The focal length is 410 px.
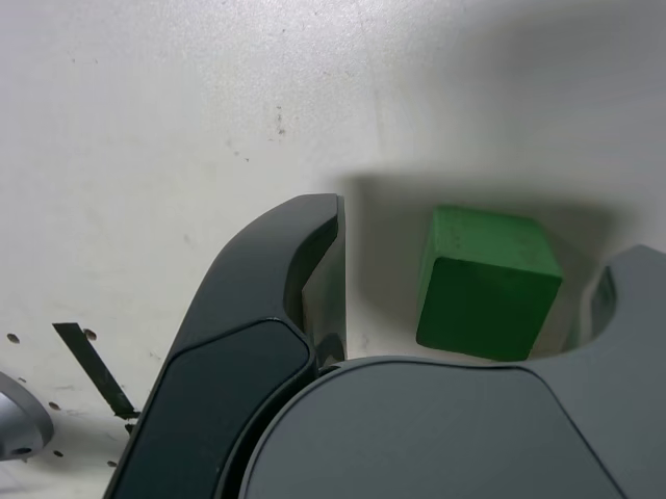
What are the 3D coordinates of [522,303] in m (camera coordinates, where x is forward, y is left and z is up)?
(0.121, -0.058, -0.016)

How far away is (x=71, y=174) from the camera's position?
0.615 ft

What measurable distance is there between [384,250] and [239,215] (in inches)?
2.58

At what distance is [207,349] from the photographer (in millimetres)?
72

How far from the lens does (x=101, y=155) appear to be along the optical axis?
0.587 feet

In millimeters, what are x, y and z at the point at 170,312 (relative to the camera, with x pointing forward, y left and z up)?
(222, 88, -34)

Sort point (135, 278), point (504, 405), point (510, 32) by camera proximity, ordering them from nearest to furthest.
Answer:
point (504, 405) < point (510, 32) < point (135, 278)

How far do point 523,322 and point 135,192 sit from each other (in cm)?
16.8

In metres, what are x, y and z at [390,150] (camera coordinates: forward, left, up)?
(0.152, -0.023, 0.037)

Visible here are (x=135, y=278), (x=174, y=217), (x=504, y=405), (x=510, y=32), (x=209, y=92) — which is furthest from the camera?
(x=135, y=278)

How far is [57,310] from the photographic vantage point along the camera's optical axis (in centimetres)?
24.1

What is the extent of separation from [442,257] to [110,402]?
0.869 ft

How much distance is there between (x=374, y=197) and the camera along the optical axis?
16.3 centimetres

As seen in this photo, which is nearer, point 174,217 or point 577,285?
point 577,285

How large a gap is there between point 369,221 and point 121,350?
181 mm

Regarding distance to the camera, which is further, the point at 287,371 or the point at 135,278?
the point at 135,278

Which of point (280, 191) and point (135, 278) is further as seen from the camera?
point (135, 278)

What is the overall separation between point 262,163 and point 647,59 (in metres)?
0.133

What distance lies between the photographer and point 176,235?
19.3 cm

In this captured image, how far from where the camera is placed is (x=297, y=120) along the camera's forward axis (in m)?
0.153

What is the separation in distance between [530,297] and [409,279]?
0.065 metres

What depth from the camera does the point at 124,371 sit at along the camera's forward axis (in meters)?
0.259

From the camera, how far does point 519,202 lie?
0.152 metres
